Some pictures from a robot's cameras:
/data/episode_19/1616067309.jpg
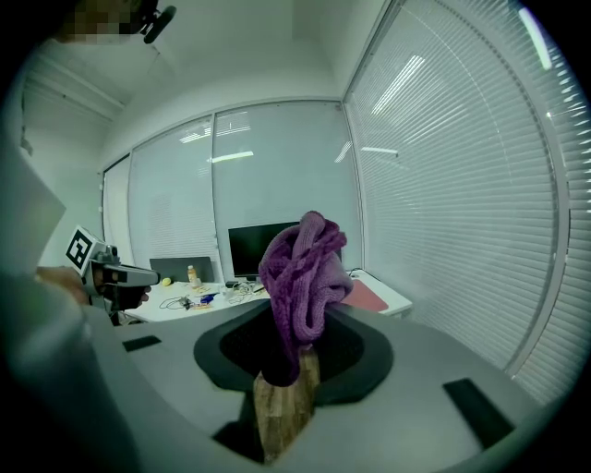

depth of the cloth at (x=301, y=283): 9.2 centimetres
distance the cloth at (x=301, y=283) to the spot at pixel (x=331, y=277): 2.4 centimetres
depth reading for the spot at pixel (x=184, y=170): 105.6 centimetres
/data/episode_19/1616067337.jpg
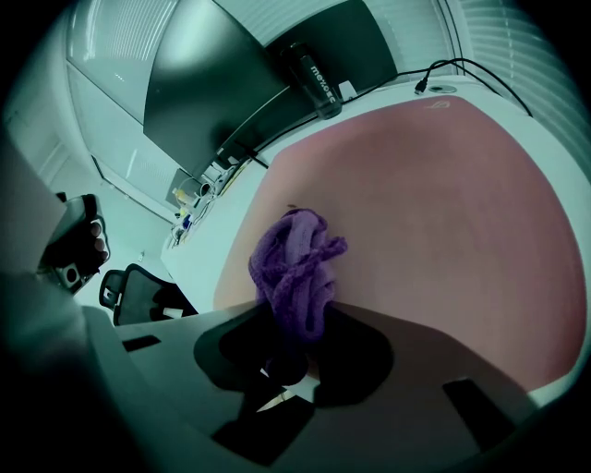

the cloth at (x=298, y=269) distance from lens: 8.8 centimetres
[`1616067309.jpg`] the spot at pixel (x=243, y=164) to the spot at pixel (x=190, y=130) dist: 79.1 centimetres
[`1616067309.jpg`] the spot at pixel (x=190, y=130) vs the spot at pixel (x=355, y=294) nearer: the spot at pixel (x=355, y=294)
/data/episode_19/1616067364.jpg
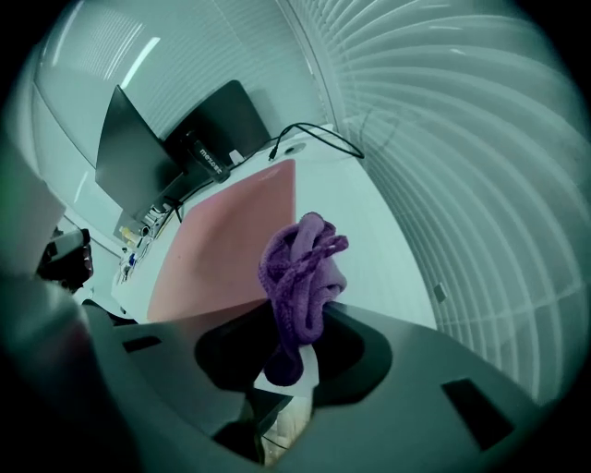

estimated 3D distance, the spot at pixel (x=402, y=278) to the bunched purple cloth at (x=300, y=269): 10.9 centimetres
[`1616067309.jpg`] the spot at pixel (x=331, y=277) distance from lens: 10.1 centimetres
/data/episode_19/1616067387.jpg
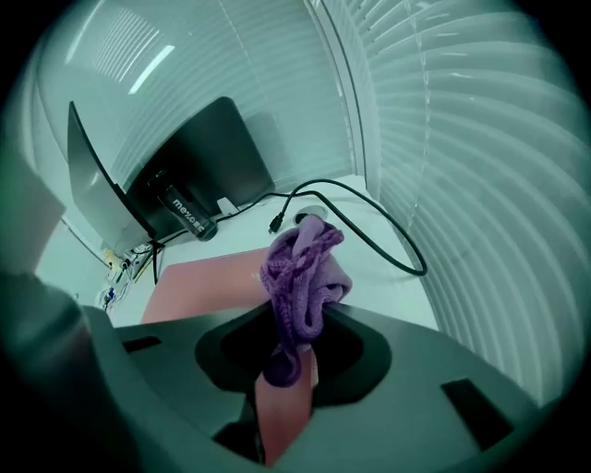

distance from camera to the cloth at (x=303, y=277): 8.7 centimetres
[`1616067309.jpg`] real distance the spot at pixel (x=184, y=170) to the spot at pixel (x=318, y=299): 159.9 centimetres
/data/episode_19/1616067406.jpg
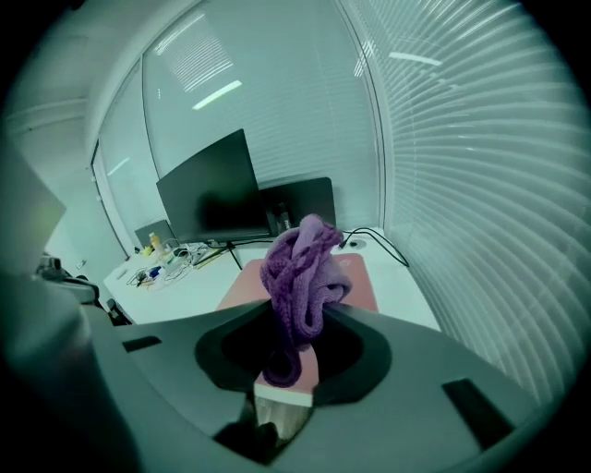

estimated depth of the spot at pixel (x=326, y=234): 10.7 centimetres
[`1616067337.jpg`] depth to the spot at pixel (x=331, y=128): 25.9 centimetres
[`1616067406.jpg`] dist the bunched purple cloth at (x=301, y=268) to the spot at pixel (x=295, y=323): 3.5 centimetres
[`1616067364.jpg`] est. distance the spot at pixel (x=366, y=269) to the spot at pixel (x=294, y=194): 17.1 centimetres
